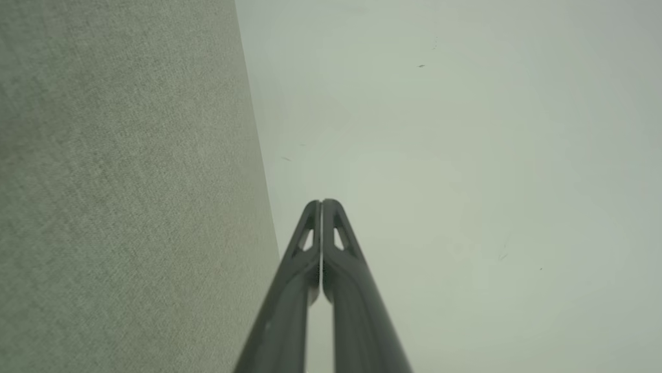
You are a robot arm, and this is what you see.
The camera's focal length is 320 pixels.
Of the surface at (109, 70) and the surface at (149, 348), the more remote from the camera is the surface at (149, 348).
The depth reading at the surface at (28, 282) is 126mm.
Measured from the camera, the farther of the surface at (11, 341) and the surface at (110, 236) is the surface at (110, 236).
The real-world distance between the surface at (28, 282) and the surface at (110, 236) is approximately 49mm.
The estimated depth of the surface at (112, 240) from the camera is 173mm.
